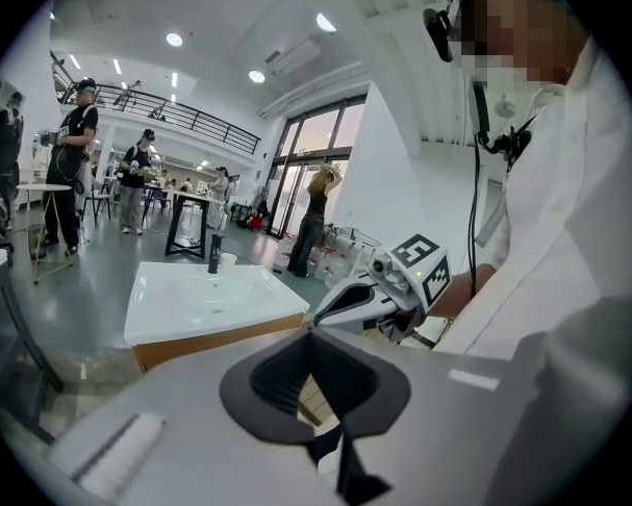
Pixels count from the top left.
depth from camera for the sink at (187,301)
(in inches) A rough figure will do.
17 in
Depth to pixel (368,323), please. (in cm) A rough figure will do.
18 cm
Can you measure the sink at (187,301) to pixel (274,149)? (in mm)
5743 mm
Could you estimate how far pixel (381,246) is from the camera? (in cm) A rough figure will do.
218 cm
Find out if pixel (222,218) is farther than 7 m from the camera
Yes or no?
no
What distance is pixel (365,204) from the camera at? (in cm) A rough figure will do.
262 cm
